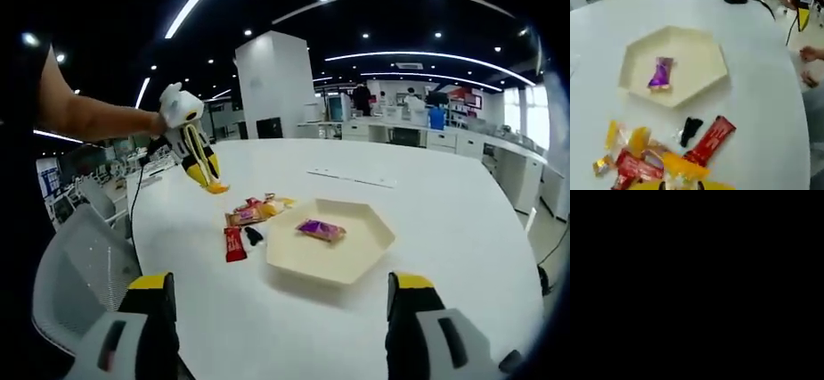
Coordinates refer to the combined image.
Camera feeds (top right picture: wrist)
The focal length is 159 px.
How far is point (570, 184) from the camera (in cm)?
22.8
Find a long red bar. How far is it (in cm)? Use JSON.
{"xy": [710, 140], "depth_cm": 23.2}
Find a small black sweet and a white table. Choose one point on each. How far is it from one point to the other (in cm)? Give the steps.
Small black sweet: at (690, 129), depth: about 25.0 cm
White table: at (765, 125), depth: about 24.6 cm
Difference in the image plane: about 13.1 cm
Depth difference = 25.0 - 24.6 = 0.4 cm
Total distance = sqrt(difference in the image plane^2 + depth difference^2) = sqrt(13.1^2 + 0.4^2) = 13.1 cm
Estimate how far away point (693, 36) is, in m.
0.33
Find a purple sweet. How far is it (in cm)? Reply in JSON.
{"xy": [660, 72], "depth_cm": 28.2}
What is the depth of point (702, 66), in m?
0.31
